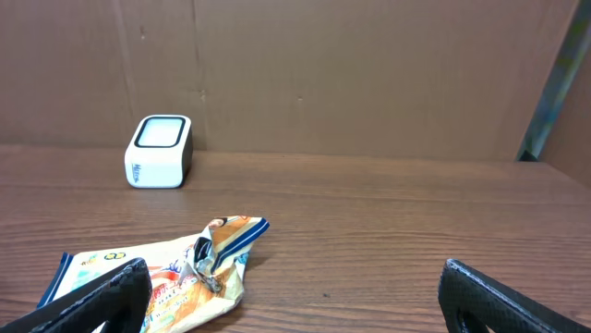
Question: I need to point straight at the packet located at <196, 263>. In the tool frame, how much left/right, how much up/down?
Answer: 90 mm to the left, 124 mm down

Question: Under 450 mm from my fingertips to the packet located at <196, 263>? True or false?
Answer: true

